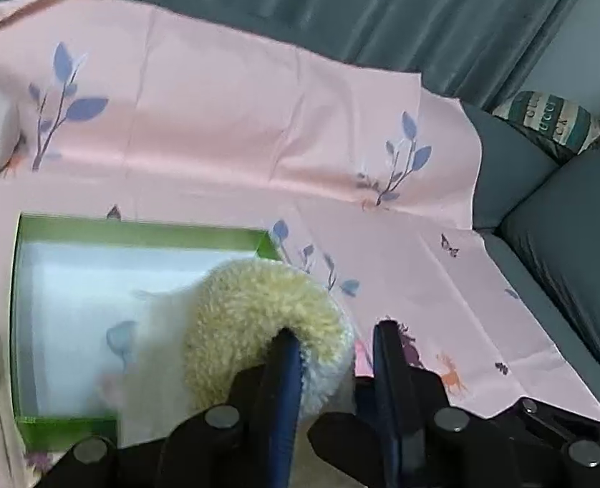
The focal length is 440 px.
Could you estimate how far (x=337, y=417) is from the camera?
0.330 feet

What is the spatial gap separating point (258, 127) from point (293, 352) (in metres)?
0.60

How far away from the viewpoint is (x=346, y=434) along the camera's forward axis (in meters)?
0.10

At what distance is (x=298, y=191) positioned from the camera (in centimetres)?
73.6

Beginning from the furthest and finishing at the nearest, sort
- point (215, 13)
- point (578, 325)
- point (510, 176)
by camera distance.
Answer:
point (510, 176) > point (578, 325) > point (215, 13)

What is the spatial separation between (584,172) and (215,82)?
0.90m

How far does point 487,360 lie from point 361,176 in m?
0.37

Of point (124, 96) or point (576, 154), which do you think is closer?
point (124, 96)

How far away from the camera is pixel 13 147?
1.528ft

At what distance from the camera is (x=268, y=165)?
0.70 metres

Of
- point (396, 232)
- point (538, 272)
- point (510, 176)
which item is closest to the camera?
point (396, 232)

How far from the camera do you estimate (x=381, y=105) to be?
739 millimetres

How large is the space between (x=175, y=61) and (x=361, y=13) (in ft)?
2.24

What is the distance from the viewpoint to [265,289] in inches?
4.13

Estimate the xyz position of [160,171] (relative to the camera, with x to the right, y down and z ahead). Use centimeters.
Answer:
(-20.7, -10.4, 62.2)

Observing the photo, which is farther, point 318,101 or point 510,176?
point 510,176

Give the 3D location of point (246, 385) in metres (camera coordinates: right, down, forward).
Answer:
(-0.011, 0.029, 0.088)

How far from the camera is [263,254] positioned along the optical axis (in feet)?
1.59

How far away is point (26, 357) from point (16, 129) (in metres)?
0.29

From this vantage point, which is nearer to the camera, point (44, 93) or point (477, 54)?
point (44, 93)

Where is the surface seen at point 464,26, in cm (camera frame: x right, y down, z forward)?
(51.4, -69.7, 121.1)

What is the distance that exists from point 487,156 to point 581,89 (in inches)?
26.49

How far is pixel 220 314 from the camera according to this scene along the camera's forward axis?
0.355 ft
